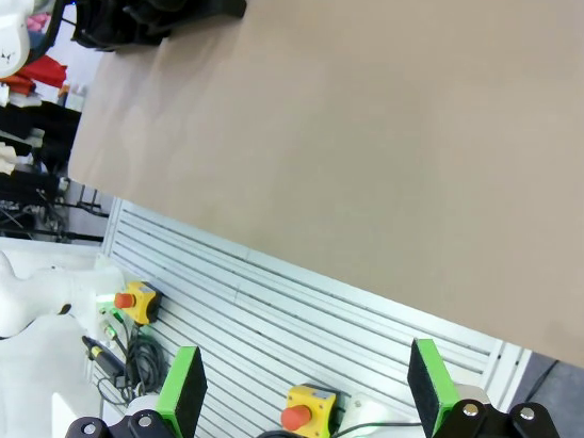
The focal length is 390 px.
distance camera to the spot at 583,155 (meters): 0.34
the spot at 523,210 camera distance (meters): 0.38
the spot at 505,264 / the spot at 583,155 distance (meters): 0.16
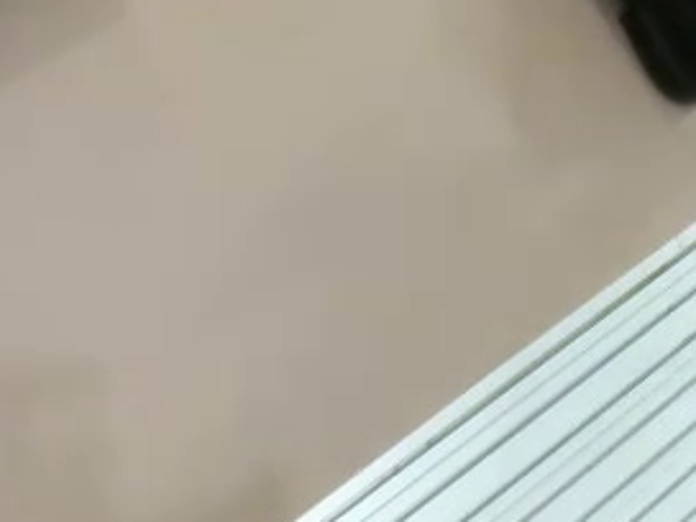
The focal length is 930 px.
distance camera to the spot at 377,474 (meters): 0.63
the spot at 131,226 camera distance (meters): 0.47
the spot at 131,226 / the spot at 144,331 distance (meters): 0.05
